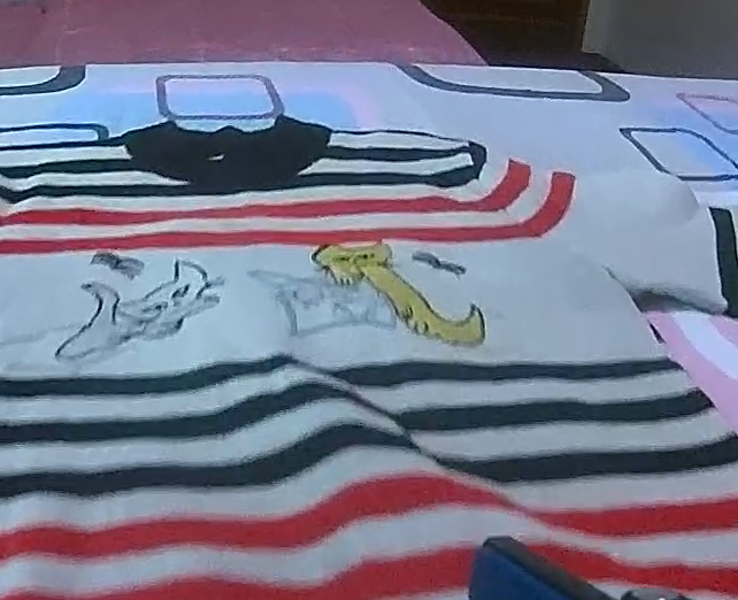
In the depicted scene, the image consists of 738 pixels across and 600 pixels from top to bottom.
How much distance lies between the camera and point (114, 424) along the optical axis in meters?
0.359

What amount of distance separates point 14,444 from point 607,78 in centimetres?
80.6

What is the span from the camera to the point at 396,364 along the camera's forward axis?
1.396 ft

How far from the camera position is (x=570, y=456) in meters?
0.379

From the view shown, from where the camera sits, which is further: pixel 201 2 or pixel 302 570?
pixel 201 2

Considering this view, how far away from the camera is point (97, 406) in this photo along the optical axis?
1.203 ft

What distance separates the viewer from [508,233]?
557mm

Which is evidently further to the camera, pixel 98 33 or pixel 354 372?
pixel 98 33

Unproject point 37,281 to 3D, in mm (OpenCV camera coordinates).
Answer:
(-181, -11, 446)

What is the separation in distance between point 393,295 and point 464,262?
2.55 inches

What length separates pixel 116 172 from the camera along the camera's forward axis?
0.575 metres

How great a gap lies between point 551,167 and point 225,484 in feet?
1.440

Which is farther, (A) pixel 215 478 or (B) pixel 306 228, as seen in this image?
(B) pixel 306 228

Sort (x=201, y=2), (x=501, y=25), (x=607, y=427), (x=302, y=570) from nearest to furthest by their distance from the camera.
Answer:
(x=302, y=570) < (x=607, y=427) < (x=201, y=2) < (x=501, y=25)

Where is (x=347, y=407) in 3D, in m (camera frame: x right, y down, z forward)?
(-0.009, 0.046, 0.368)

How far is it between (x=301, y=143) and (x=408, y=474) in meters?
0.369

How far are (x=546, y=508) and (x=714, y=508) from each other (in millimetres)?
81

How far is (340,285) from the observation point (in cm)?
48.3

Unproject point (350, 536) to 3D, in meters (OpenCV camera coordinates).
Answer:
(-0.006, 0.088, 0.314)

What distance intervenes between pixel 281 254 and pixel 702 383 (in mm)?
256

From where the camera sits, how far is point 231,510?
326mm

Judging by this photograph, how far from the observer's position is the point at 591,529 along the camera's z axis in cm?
34.1

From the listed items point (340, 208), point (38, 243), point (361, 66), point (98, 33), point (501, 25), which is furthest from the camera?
point (501, 25)
